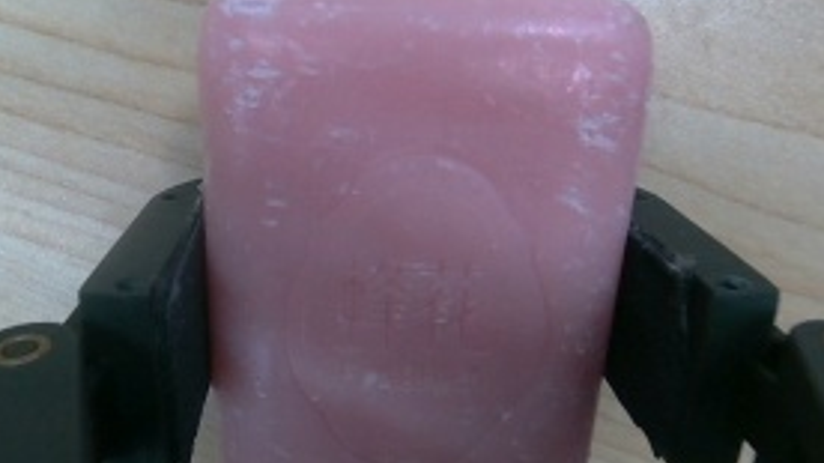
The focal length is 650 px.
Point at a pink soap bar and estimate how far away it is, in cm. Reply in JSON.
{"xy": [422, 112], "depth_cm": 6.7}
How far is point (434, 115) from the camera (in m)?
0.07
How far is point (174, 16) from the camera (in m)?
0.10
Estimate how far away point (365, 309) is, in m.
0.07
